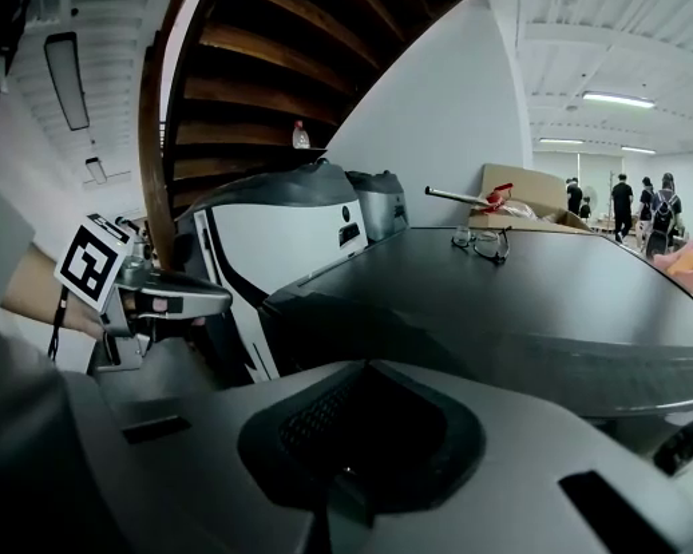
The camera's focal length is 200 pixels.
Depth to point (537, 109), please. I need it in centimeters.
Roughly 205.6 cm.
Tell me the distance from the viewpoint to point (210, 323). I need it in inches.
About 29.1 in.
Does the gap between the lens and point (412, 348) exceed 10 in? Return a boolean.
false
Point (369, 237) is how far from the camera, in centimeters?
The depth is 110.1 cm.
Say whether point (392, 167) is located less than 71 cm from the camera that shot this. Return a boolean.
false
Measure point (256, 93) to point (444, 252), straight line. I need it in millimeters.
~1362 mm
